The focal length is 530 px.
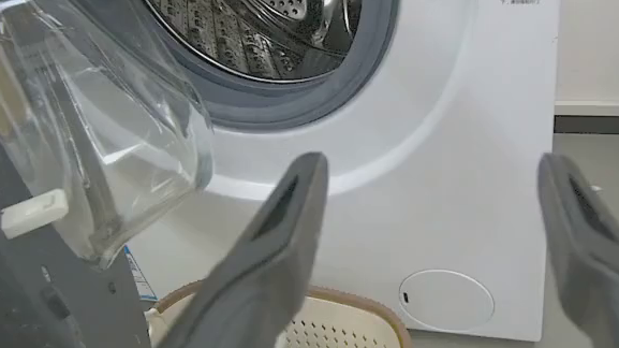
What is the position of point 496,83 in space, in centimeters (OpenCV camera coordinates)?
(15.7, -7.7, 42.7)

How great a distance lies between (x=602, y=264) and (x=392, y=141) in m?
0.45

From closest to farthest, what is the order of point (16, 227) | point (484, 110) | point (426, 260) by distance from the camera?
1. point (16, 227)
2. point (484, 110)
3. point (426, 260)

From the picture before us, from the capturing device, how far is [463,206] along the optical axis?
1.710 feet

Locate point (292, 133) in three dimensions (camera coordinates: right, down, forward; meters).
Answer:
(-0.016, -0.043, 0.565)

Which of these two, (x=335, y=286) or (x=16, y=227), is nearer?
(x=16, y=227)

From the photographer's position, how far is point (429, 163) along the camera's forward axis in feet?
1.65

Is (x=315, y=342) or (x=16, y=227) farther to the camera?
(x=315, y=342)

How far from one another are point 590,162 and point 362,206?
564 mm

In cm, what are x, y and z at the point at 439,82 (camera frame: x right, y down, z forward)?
(11.6, -8.3, 46.3)

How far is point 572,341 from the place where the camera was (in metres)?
0.63

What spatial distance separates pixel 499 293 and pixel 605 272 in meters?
0.54

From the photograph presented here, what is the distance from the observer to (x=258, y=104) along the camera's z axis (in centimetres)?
57.5

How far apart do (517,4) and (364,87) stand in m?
0.17

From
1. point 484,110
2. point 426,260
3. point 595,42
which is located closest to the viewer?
point 484,110

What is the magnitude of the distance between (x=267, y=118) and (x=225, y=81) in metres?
0.08

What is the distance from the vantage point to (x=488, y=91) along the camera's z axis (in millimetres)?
434

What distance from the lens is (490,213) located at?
51.3 centimetres

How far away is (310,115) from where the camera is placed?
54.3 cm

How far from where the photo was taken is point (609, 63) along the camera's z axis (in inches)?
33.92

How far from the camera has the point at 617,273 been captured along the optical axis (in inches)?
3.05

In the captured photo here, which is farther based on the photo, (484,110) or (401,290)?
(401,290)

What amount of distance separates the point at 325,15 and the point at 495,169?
0.48 meters
